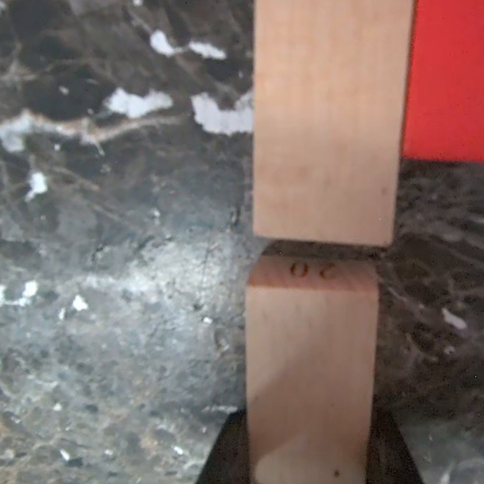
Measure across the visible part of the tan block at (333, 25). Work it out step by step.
True size ~ 2.4 cm
Edge pixels: (254, 24), (411, 27)
Size in the image = sqrt((411 - 254)**2 + (27 - 24)**2) = 157 px
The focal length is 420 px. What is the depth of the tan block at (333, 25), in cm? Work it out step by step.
Distance from the camera = focal length * true size / size in the image = 420 * 2.4 / 157 = 6.4 cm
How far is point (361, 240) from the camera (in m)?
0.073
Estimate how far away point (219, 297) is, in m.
0.094
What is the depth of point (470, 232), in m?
0.086
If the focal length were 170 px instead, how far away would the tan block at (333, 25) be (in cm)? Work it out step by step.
Distance from the camera = focal length * true size / size in the image = 170 * 2.4 / 157 = 2.6 cm
